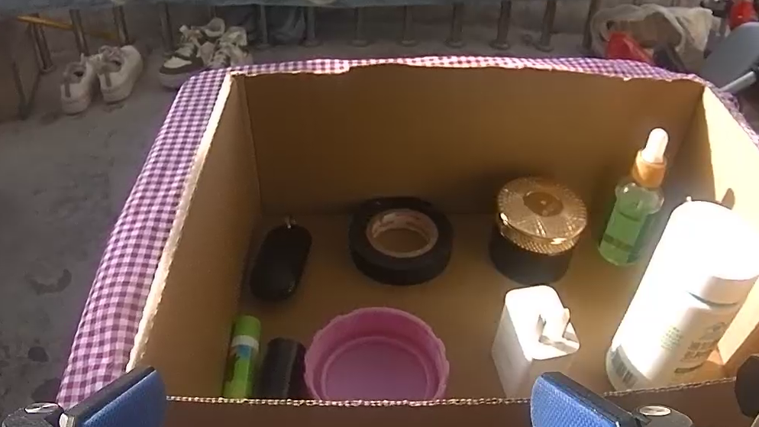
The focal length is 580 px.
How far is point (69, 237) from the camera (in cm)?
101.4
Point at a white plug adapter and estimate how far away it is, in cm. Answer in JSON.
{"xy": [531, 341], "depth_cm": 24.2}
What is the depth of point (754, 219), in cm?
25.1
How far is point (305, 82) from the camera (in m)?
0.309
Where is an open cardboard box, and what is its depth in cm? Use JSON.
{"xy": [210, 195], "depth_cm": 25.4}
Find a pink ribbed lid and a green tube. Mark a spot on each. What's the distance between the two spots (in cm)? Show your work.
Pink ribbed lid: at (376, 357), depth: about 28.4 cm
Green tube: at (242, 365), depth: about 27.3 cm
Offset in the image plane: about 6.5 cm
Depth offset = 28.4 - 27.3 = 1.1 cm
Straight-line distance = sqrt(offset in the image plane^2 + depth offset^2) = sqrt(6.5^2 + 1.1^2) = 6.6 cm
